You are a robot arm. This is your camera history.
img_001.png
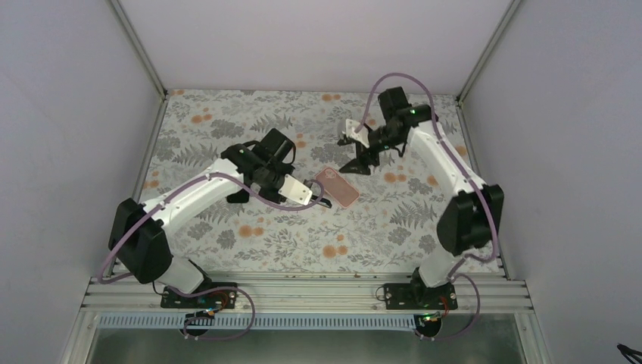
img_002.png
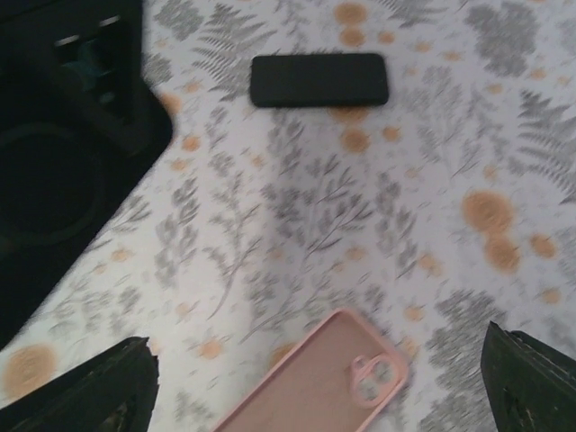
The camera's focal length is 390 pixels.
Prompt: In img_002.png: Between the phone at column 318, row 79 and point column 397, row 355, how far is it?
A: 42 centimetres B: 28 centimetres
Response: B

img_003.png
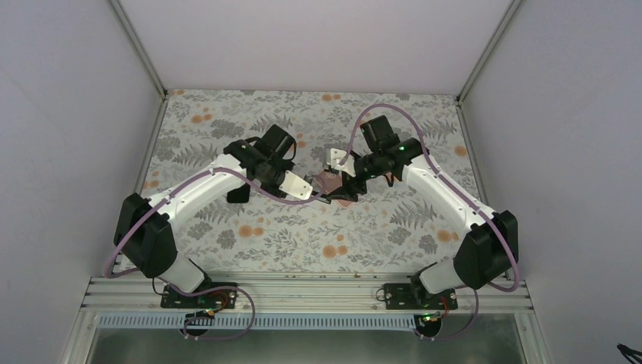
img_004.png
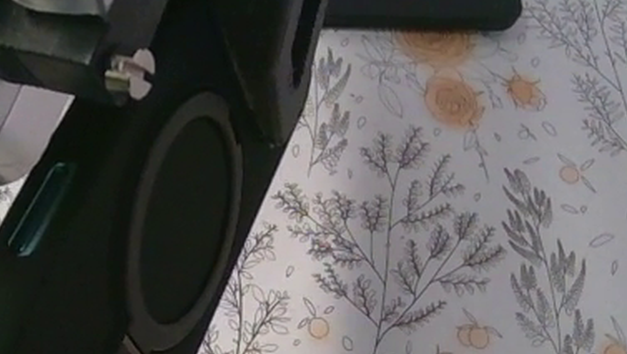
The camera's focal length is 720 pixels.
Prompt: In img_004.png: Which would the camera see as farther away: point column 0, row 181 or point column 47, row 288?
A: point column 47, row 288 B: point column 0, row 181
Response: A

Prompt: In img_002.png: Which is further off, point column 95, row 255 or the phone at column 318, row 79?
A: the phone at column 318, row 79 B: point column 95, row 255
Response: A

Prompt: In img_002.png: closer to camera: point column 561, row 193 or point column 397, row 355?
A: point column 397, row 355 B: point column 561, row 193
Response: A

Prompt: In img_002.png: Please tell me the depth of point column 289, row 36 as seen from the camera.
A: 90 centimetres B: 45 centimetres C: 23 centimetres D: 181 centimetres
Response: B

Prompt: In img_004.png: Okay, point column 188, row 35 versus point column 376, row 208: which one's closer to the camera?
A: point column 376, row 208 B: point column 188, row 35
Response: B

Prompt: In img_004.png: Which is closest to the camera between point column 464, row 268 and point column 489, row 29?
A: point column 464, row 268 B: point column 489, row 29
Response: A

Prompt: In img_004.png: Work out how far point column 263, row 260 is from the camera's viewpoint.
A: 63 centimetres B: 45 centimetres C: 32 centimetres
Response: C

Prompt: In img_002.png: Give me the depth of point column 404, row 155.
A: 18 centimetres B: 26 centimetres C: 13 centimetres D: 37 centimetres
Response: D

